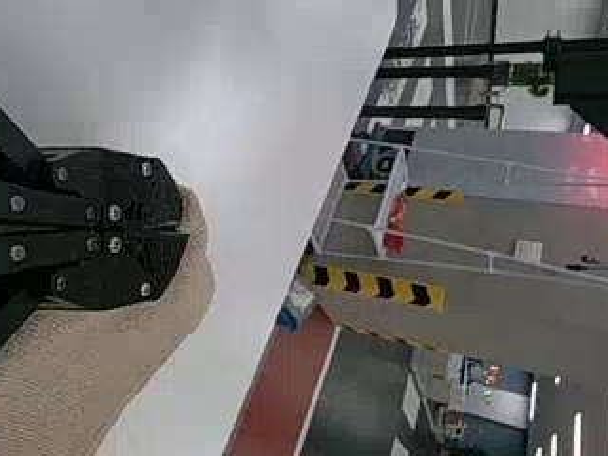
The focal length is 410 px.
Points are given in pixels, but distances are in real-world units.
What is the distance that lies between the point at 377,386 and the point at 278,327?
269.5 centimetres

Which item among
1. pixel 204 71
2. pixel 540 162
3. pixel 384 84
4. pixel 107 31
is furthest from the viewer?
pixel 384 84

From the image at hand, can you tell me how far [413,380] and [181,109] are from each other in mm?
7228

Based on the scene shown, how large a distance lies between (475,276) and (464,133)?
1049 millimetres

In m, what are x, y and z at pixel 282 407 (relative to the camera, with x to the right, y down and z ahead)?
(-0.130, 1.097, 2.527)

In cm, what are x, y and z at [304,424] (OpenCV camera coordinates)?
(1.0, 134.8, 282.4)

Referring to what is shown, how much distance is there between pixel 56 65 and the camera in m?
0.253

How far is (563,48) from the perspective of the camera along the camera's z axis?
1.734 metres

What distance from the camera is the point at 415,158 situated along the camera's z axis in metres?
2.573

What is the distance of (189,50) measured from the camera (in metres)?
0.340

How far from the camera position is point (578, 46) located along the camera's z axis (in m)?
1.719

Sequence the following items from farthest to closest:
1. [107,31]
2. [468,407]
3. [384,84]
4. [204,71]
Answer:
[468,407] > [384,84] > [204,71] > [107,31]

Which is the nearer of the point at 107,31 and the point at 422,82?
the point at 107,31

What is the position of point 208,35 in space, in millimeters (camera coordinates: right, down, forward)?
(-82, -165, 356)

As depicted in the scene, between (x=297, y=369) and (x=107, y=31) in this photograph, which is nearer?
(x=107, y=31)

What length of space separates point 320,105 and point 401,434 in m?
6.838

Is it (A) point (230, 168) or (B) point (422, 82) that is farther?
(B) point (422, 82)

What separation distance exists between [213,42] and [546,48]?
1902 millimetres

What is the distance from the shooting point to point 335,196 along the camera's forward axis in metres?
2.493

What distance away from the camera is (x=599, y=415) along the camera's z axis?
19.231 ft

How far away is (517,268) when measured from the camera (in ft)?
6.537

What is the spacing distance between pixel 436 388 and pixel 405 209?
6533mm

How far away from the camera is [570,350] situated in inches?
78.49
